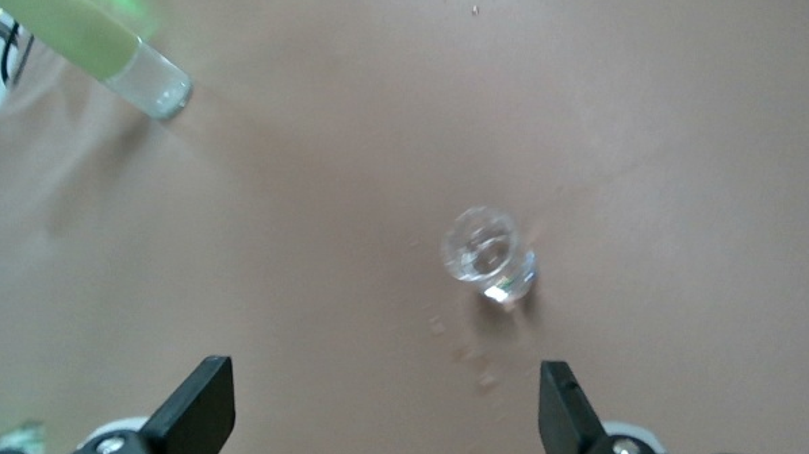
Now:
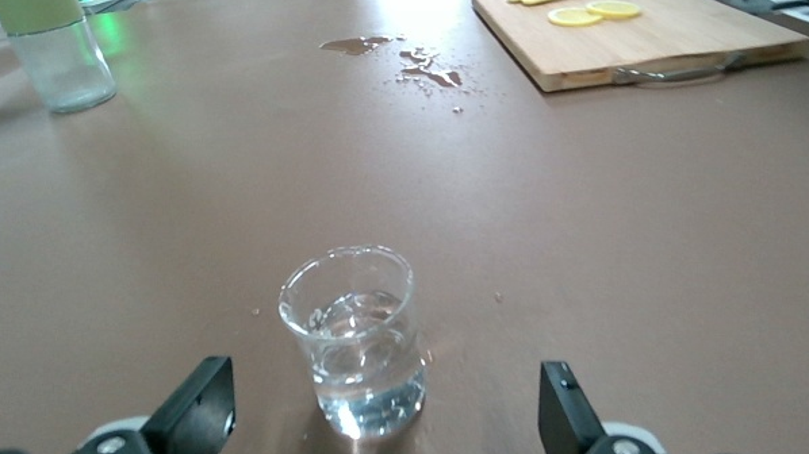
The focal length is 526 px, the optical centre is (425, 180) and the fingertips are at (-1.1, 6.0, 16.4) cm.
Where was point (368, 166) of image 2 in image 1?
[431, 98]
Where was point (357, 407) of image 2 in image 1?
[503, 290]
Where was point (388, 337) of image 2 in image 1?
[503, 242]
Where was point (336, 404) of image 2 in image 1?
[491, 292]
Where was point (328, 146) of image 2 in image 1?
[391, 86]
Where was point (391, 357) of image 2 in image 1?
[510, 254]
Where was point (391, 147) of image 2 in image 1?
[440, 73]
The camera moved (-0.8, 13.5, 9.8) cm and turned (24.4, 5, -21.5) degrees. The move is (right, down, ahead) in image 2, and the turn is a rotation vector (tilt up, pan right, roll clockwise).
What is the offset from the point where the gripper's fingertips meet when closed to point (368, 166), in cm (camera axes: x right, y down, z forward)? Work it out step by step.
Match in image 1: (431, 98)
Lens distortion: small
Without the rotation = (431, 98) rotated by (-24.4, -5, 21.5) degrees = (372, 320)
Parallax in y = 320 - 166 = 154 px
Pixels from centre = 320 - 180 = 140 px
Depth = (focal length * move down - pixels from centre * move ahead) / parallax = (526 * 13.5 - 140 * 9.8) / 154 = (7101 - 1372) / 154 = 5729 / 154 = 37.2 cm
Right of the camera = (x - centre x) * depth / focal length = (368 - 425) * 37.2 / 526 = -4.0 cm
Down from the camera = (y - centre y) * depth / focal length = (166 - 180) * 37.2 / 526 = -1.0 cm
From the fingertips = (right, down, depth) - fingertips = (-4.0, -1.0, 37.2) - (-1.1, 6.0, 16.4) = (-2.9, -7.0, 20.8) cm
Would the fingertips close on that exact spot? no
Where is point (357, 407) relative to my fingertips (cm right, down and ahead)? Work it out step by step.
Match in image 1: (503, 290)
Lens distortion: small
Without the rotation = (503, 290) rotated by (-24.4, -5, 21.5) degrees = (365, 576)
Parallax in y = 576 - 407 = 169 px
Pixels from centre = 576 - 180 = 396 px
Depth = (focal length * move down - pixels from centre * move ahead) / parallax = (526 * 13.5 - 396 * 9.8) / 169 = (7101 - 3880.8) / 169 = 3220.2 / 169 = 19.1 cm
Right of the camera = (x - centre x) * depth / focal length = (357 - 425) * 19.1 / 526 = -2.5 cm
Down from the camera = (y - centre y) * depth / focal length = (407 - 180) * 19.1 / 526 = 8.2 cm
From the fingertips = (right, down, depth) - fingertips = (-2.5, 8.2, 19.1) - (-1.1, 6.0, 16.4) = (-1.4, 2.2, 2.7) cm
Would the fingertips close on that exact spot? no
